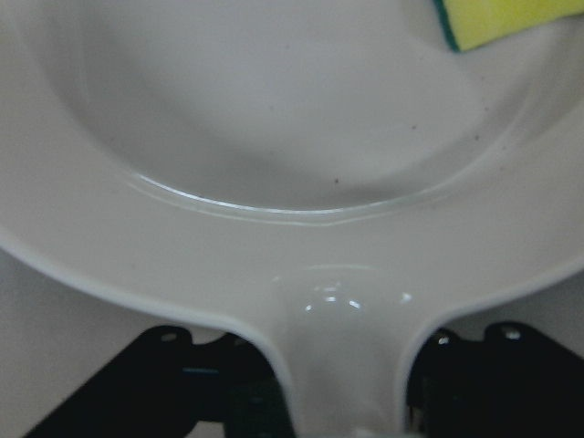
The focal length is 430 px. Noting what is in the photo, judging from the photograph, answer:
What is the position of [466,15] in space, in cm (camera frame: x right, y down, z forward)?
(5.8, -7.0, 14.7)

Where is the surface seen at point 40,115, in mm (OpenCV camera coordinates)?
(-88, -35, 144)

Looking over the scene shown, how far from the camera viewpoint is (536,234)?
14.5 cm

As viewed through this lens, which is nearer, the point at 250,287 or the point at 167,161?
the point at 250,287

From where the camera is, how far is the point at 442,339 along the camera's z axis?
0.105 metres

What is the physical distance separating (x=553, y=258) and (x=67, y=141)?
0.169 m

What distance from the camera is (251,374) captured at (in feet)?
0.328

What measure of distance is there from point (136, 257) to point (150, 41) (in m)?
0.076

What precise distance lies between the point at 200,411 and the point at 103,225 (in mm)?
75

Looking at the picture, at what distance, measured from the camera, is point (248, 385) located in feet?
0.299

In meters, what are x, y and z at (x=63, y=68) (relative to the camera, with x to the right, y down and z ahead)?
(-0.082, -0.052, 0.148)

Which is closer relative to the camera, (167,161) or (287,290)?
(287,290)

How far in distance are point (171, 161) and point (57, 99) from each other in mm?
43

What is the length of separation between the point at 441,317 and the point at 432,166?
0.063 m

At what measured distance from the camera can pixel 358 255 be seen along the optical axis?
14.0 centimetres

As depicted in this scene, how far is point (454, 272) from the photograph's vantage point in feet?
0.444

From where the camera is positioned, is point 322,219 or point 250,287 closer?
point 250,287

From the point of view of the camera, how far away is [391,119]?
15.8 centimetres

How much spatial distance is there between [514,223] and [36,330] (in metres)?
0.179

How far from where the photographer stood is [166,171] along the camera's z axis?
6.20 inches

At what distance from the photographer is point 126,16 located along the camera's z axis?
0.487 ft
